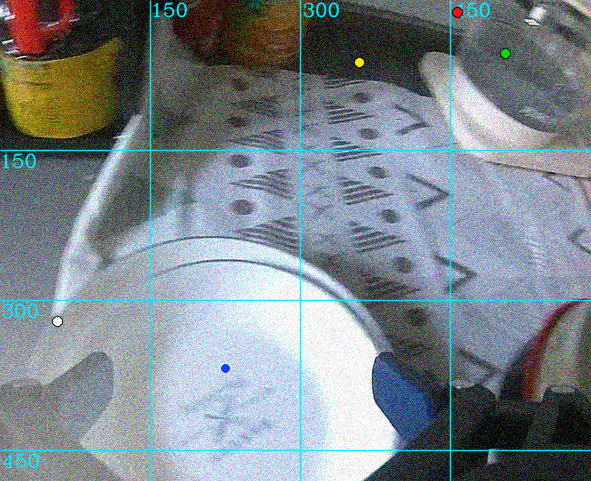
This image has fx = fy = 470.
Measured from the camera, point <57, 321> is 23.1 cm away.
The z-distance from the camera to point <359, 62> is 49.4 cm.
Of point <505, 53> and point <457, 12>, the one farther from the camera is point <457, 12>.
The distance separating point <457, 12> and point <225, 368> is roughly 50.6 cm.
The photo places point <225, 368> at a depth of 27.9 cm.
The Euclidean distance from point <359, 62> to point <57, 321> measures 41.3 cm.
